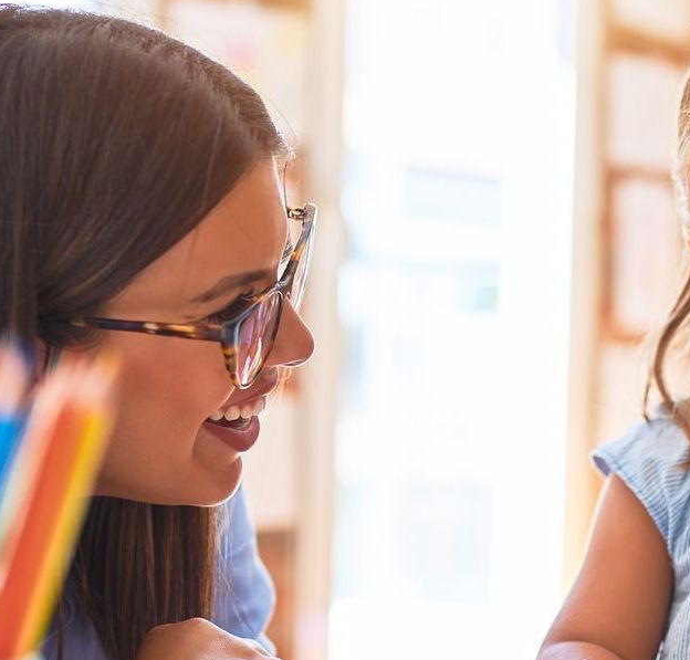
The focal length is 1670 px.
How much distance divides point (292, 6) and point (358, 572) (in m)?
1.14

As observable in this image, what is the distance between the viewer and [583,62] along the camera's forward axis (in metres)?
3.91

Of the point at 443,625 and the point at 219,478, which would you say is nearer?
the point at 219,478

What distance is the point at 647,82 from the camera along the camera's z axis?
158 inches

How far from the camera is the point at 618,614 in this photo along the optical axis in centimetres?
121

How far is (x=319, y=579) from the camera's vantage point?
3234 mm

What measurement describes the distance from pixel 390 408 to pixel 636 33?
114cm

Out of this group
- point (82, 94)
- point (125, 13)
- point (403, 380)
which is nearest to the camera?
point (82, 94)

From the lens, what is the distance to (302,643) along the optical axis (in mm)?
3218

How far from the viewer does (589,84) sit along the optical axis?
3.92m

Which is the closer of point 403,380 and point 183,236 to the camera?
point 183,236

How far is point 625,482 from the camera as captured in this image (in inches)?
49.7

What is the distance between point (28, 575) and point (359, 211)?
10.1ft

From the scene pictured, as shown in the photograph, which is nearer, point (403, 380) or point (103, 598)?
point (103, 598)

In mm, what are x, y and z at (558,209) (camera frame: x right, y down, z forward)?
(498, -280, 3903)

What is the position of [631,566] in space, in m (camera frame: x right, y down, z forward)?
(0.22, 0.18, 1.24)

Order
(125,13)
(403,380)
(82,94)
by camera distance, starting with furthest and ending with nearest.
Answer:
(403,380) > (125,13) > (82,94)

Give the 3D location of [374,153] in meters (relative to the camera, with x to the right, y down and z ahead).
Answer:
(0.06, -0.37, 3.53)

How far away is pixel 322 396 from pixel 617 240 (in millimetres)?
1009

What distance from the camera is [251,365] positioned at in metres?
1.02

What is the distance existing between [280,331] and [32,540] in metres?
0.62

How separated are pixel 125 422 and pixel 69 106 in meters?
0.18

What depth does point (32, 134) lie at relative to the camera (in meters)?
0.95
